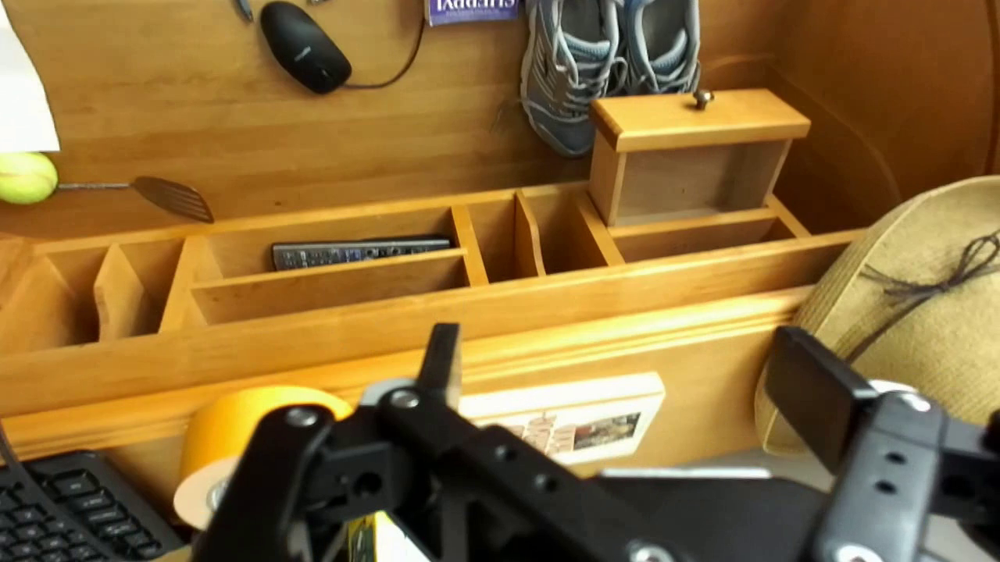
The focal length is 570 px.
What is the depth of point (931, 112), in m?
0.575
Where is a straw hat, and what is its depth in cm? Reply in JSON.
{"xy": [922, 312], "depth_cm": 44.6}
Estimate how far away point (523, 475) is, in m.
0.086
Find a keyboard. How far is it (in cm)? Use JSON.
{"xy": [71, 500], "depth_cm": 38.0}
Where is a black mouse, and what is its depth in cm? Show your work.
Pixel: (305, 47)
Opposite edges: (280, 66), (321, 29)
Apparent size = √((321 − 280)² + (66 − 29)²) = 55 px
Physical size ≈ 5.9 cm
Distance = focal length × physical size / apparent size = 570 × 5.9 / 55 = 61.1 cm
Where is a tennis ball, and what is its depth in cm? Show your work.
Pixel: (27, 177)
Opposite edges: (29, 152), (29, 204)
Apparent size = 204 − 152 = 52 px
Physical size ≈ 5.5 cm
Distance = focal length × physical size / apparent size = 570 × 5.5 / 52 = 60.3 cm
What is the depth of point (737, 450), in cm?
62.3
